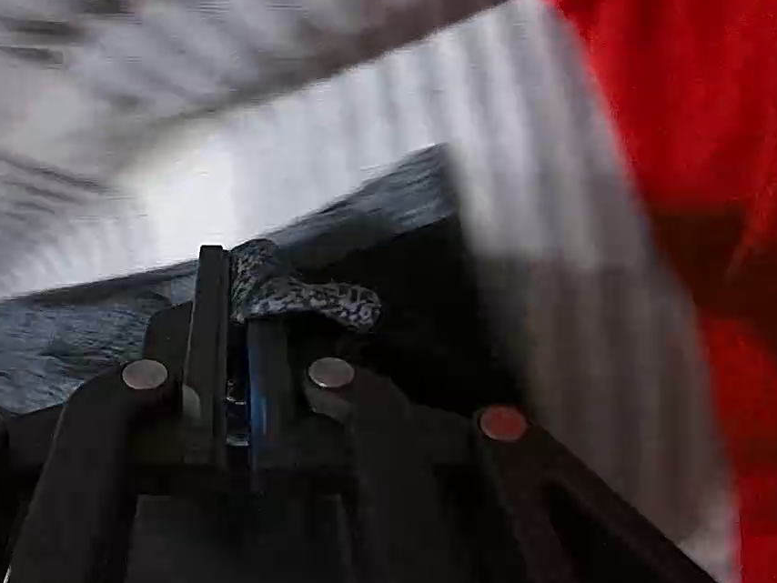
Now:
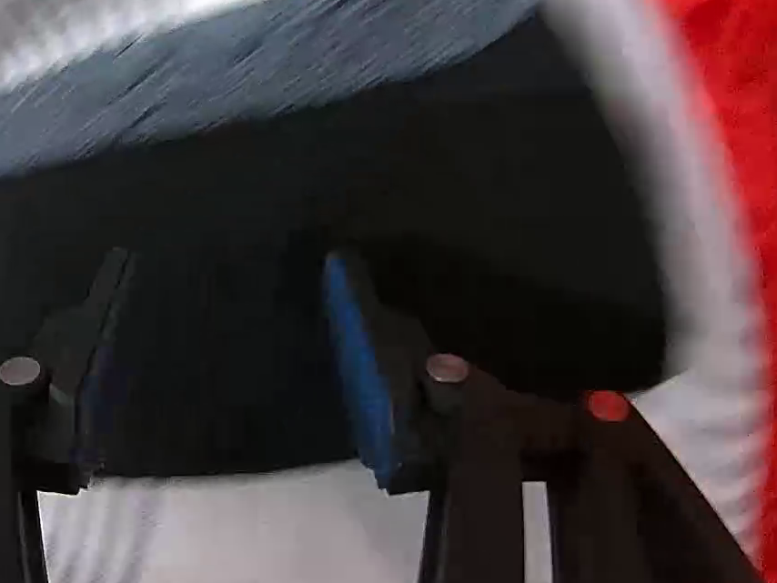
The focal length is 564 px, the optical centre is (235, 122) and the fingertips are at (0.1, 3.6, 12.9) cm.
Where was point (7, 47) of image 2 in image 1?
[13, 261]
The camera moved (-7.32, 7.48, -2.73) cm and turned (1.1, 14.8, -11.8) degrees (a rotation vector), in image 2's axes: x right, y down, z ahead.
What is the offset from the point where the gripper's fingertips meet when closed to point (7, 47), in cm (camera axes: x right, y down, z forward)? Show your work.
Same point in image 1: (13, 261)
Lens distortion: significant, but it mostly cancels in the depth
Without the rotation = (13, 261) rotated by (-1.1, -14.8, 11.8) degrees = (-211, 223)
Parallax in x = -211 - 7 = -218 px
Pixels from centre = -211 - 235 = -446 px
Depth = (focal length * move right - pixels from centre * move ahead) / parallax = (564 * (-7.32) - (-446) * (-2.73)) / (-218) = (-4128.48 - 1217.58) / (-218) = -5346.06 / (-218) = 24.5 cm
Right of the camera ≈ -10.6 cm
Down from the camera ≈ -3.5 cm
Offset = (right, down, depth) - fingertips = (-10.6, -3.5, 24.5) - (0.1, 3.6, 12.9) = (-10.7, -7.1, 11.6) cm
Would closing now pinch that exact spot? no
